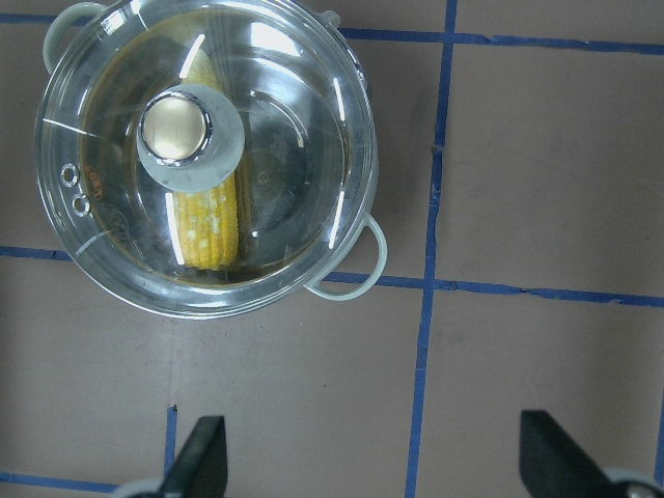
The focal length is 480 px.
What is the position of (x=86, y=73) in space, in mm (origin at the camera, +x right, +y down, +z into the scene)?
(-183, -130, 356)

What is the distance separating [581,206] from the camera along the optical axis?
459mm

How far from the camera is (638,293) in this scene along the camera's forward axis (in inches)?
18.05

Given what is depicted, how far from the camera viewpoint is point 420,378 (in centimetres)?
47.4

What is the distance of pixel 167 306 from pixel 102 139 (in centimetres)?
14.9

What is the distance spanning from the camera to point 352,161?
1.172 feet

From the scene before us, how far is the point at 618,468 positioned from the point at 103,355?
52.4 centimetres

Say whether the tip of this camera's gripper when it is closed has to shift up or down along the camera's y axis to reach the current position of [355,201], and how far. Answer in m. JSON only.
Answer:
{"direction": "up", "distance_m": 0.092}

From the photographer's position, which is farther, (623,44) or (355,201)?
(623,44)

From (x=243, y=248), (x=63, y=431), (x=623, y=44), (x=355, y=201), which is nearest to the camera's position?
(x=355, y=201)

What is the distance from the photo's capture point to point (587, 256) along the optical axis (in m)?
0.460

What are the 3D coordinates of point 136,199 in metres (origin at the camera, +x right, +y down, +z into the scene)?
(-0.163, -0.041, 0.398)

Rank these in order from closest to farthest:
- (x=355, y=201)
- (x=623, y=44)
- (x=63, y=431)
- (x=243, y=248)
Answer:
(x=355, y=201), (x=243, y=248), (x=623, y=44), (x=63, y=431)

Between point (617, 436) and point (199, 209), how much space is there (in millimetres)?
444

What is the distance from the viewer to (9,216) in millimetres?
496

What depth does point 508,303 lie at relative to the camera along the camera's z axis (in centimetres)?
46.7

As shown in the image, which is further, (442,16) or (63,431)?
(63,431)

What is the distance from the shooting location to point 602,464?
46.6 centimetres

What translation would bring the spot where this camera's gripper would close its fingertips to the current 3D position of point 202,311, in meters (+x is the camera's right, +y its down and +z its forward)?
(-0.106, -0.013, 0.185)

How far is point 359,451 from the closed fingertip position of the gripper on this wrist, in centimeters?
35.2

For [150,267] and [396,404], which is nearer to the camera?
[150,267]

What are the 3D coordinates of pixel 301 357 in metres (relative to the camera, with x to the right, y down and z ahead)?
(-0.033, 0.108, 0.481)

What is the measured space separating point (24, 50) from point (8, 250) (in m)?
0.206

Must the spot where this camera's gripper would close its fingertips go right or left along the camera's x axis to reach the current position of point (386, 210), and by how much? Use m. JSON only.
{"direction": "right", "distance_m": 0.039}

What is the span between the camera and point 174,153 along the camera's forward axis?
0.285 m

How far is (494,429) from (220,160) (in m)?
0.366

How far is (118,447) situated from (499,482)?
38.6 centimetres
